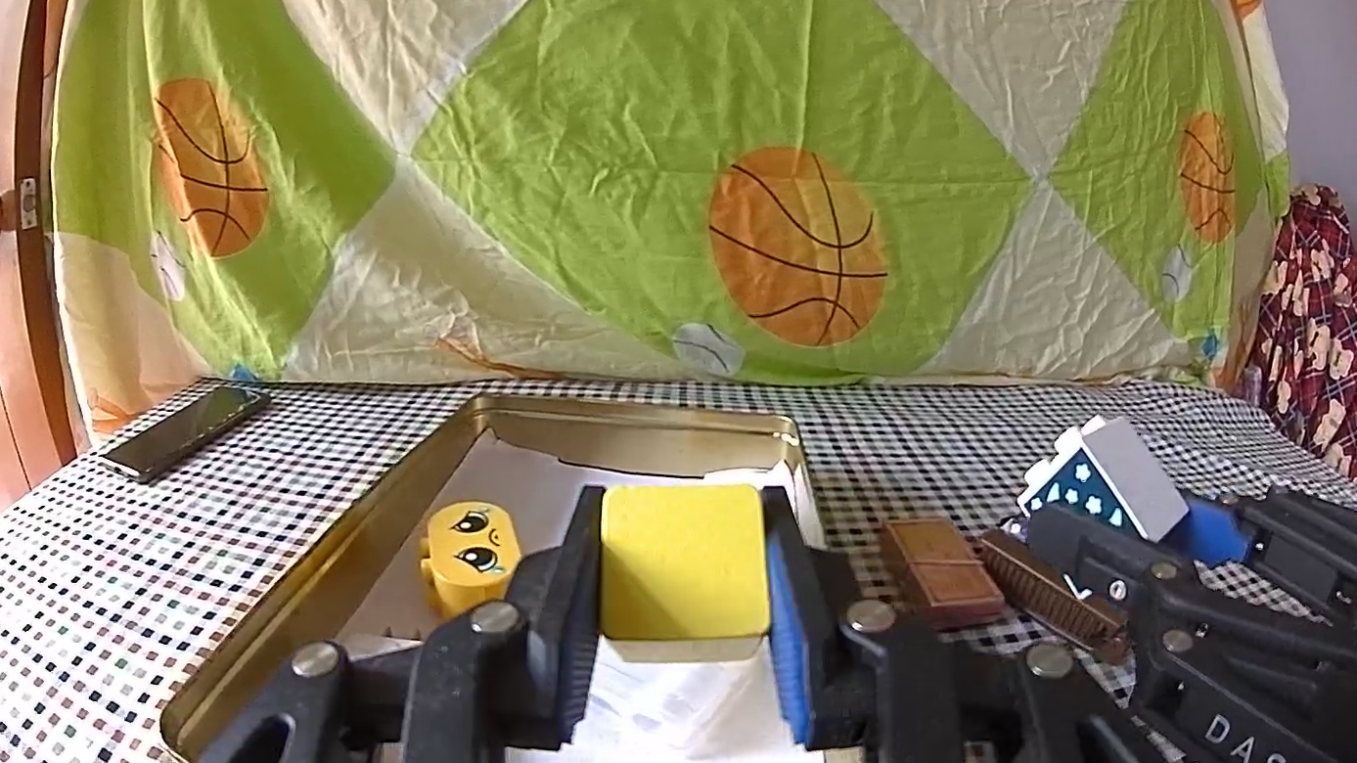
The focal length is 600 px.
Operator: For a 0.59 inches opening, is the yellow block at x=679, y=551 narrow enough?
a. No b. Yes
Robot: a. No
Operator: Let me know the depth of the basketball-print sheet at x=527, y=30.
a. 15.3 inches b. 93.2 inches c. 28.0 inches d. 51.0 inches
Robot: a. 15.3 inches
